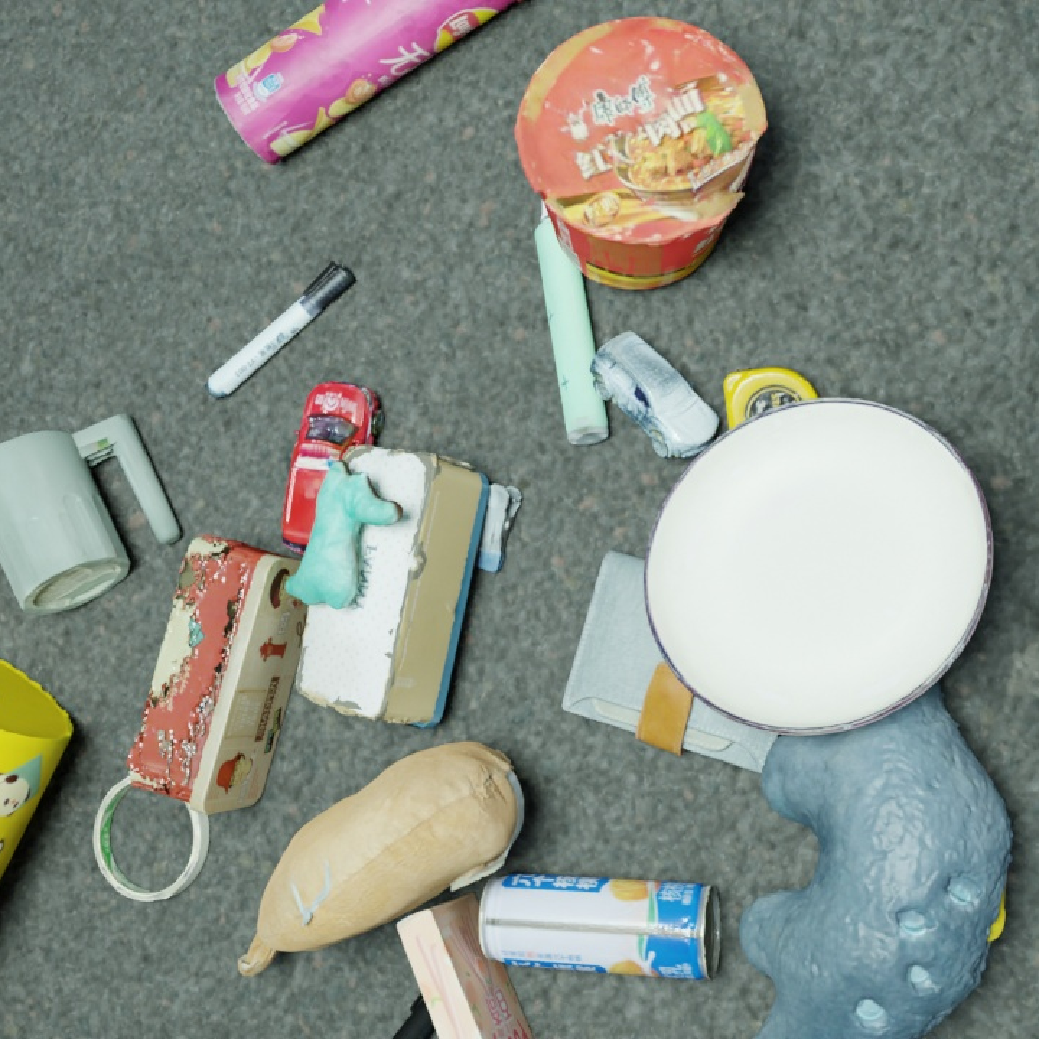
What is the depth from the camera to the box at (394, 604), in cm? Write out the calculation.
Edges: (422, 452), (367, 719)
Real size across the view ≈ 17.1 cm
Size in the image = √((422 - 367)² + (719 - 452)²) = 273 px
Focal length ≈ 1320 px
Distance = focal length × real size / size in the image = 1320 × 17.1 / 273 = 82.7 cm
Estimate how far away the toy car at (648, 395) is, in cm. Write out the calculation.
Edges: (603, 345), (702, 450)
Real size across the view ≈ 8.8 cm
Size in the image = √((702 - 603)² + (450 - 345)²) = 144 px
Distance = focal length × real size / size in the image = 1320 × 8.8 / 144 = 80.7 cm
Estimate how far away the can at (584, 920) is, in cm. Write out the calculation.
Edges: (478, 918), (718, 932)
Real size across the view ≈ 14.0 cm
Size in the image = √((718 - 478)² + (932 - 918)²) = 240 px
Distance = focal length × real size / size in the image = 1320 × 14.0 / 240 = 77.0 cm
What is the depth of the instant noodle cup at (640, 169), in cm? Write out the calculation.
Edges: (640, 17), (640, 289)
Real size across the view ≈ 16.1 cm
Size in the image = 289 - 17 = 272 px
Distance = focal length × real size / size in the image = 1320 × 16.1 / 272 = 78.1 cm
